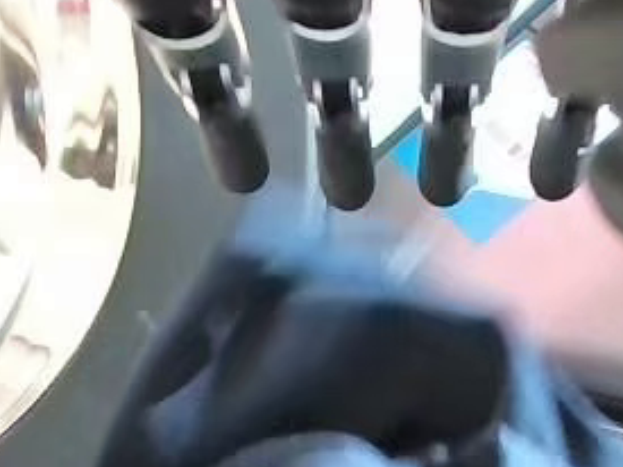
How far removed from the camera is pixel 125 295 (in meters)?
0.25

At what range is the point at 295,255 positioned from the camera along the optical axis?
168mm

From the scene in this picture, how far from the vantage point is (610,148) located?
0.06m

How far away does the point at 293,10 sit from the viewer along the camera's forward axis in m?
0.13

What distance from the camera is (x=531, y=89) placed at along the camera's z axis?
0.31 metres

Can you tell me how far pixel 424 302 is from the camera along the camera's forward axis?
161 millimetres

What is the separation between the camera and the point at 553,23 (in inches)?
2.62

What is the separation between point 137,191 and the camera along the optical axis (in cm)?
25.1

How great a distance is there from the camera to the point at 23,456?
0.24 meters
